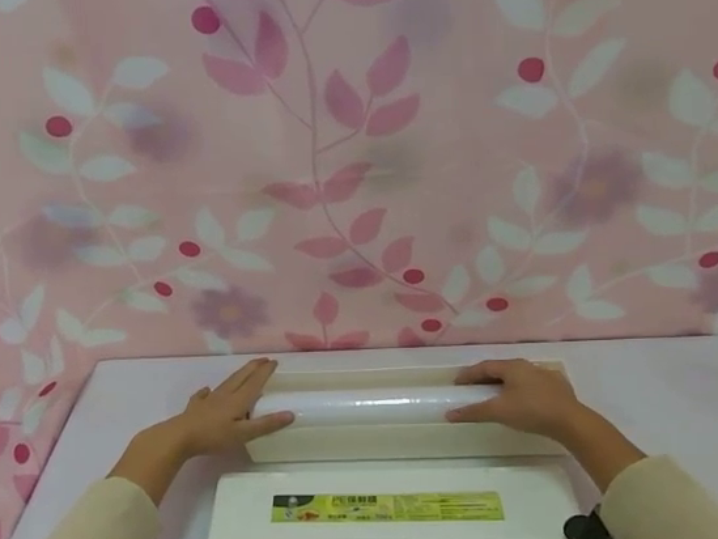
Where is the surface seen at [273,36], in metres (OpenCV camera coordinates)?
(-0.074, -0.223, 0.517)

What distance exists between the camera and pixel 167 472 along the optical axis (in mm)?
525

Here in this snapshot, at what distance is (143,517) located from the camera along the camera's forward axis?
0.47 metres

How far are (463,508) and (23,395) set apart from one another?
0.46m

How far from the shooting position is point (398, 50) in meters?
0.53

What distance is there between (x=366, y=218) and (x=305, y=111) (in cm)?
14.8

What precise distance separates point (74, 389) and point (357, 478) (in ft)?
1.26

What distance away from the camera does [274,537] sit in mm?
557

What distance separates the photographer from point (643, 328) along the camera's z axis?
2.557 feet

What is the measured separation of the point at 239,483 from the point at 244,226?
0.29 m

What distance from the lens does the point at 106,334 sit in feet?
2.55

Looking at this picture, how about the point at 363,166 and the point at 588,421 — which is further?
the point at 363,166

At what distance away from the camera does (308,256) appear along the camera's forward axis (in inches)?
27.17

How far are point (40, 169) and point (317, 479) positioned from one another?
0.44 metres

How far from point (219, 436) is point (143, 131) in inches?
13.20

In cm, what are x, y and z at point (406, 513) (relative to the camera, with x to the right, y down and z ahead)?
(4.1, 24.6, 57.0)

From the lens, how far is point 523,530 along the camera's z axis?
56.0cm

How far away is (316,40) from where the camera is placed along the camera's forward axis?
518 mm

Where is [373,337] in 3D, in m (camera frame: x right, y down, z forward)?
(0.016, 0.096, 0.782)
